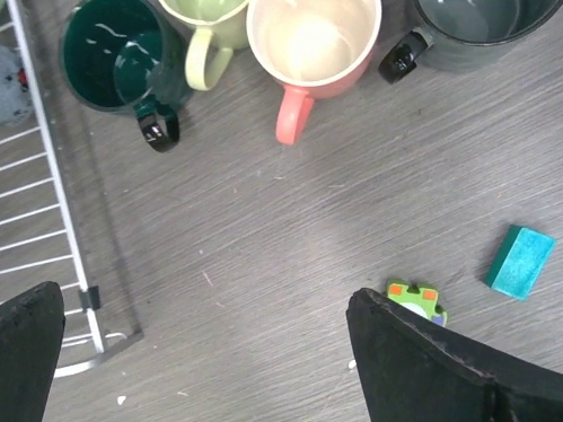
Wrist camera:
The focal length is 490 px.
Query: Would it be wrong to say the gripper is to the right of the dark grey mug at 484,2 in the wrist camera image?
A. no B. yes
Result: B.
Query: Would pulling the dark teal mug at 122,44 toward the dark grey mug at 484,2 mean dragging it to the right in the image?
A. yes B. no
Result: A.
Query: If the image were flipped vertically, which would be further left, the teal block at 524,253 or the dark teal mug at 122,44?
A. the teal block B. the dark teal mug
Result: B.
Query: Would the dark grey mug at 484,2 have a bigger row number than the teal block at 524,253 in an image array where row 0 is the top?
A. yes B. no
Result: B.
Query: To blur out the teal block at 524,253 for privacy, which half of the image can stay sharp, left or right?
A. right B. left
Result: B.
